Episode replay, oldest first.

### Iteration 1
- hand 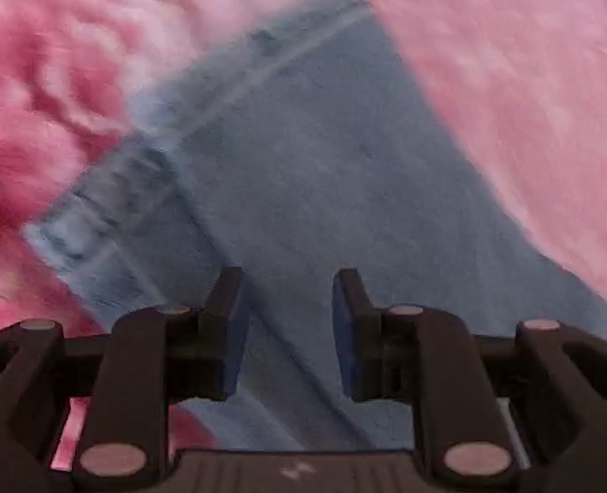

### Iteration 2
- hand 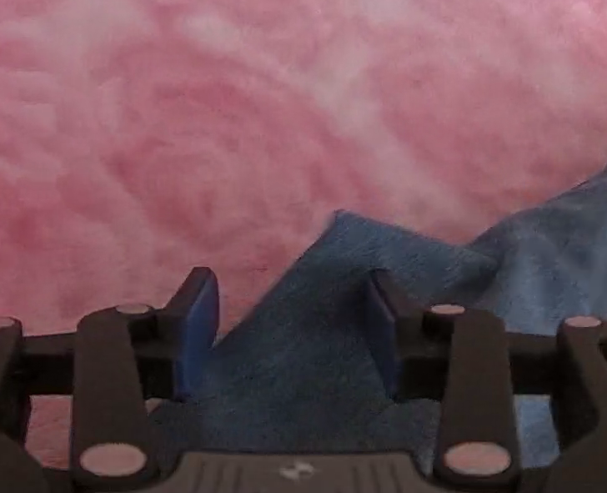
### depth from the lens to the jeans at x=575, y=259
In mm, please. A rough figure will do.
By my estimate, the jeans at x=575, y=259 are 200 millimetres from the camera.

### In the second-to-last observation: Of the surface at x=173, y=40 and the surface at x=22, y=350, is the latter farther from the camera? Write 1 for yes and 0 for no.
0

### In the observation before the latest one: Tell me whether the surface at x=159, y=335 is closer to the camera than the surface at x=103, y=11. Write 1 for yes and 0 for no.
1

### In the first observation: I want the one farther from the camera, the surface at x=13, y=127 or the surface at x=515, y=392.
Measured from the camera, the farther of the surface at x=13, y=127 and the surface at x=515, y=392 is the surface at x=13, y=127.

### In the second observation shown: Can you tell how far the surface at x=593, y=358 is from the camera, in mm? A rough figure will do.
From the lens, the surface at x=593, y=358 is about 83 millimetres away.

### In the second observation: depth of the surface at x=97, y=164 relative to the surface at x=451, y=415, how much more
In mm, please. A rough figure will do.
The depth of the surface at x=97, y=164 minus the depth of the surface at x=451, y=415 comes out to 115 millimetres.

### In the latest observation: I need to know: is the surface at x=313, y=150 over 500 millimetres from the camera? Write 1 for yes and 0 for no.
0

